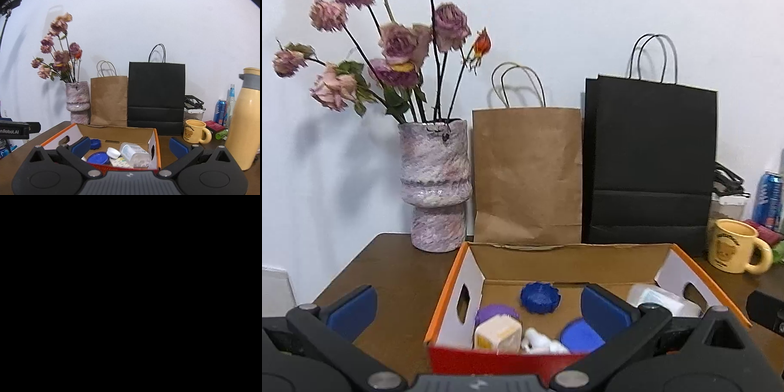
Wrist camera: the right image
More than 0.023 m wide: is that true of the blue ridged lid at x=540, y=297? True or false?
True
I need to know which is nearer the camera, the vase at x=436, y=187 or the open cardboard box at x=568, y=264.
That's the open cardboard box.
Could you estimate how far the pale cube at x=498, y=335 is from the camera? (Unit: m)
It's 0.312 m away.
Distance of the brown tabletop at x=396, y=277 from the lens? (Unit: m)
I'd say 0.512 m.
